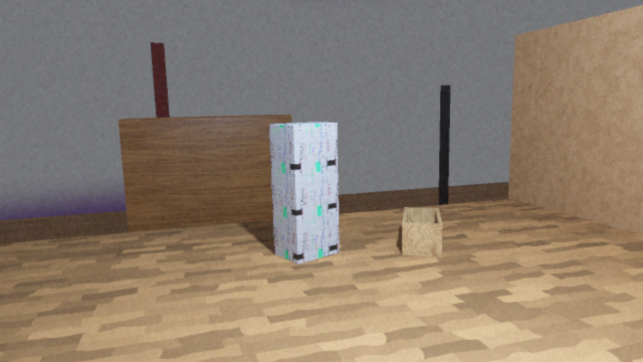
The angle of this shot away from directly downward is 81°.
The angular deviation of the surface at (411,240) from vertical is 0°.
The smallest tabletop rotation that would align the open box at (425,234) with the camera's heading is 12°.
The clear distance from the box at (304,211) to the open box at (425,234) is 116 mm.
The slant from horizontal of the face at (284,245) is 90°.
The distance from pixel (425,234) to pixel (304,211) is 219 mm.
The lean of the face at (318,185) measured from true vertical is 0°.
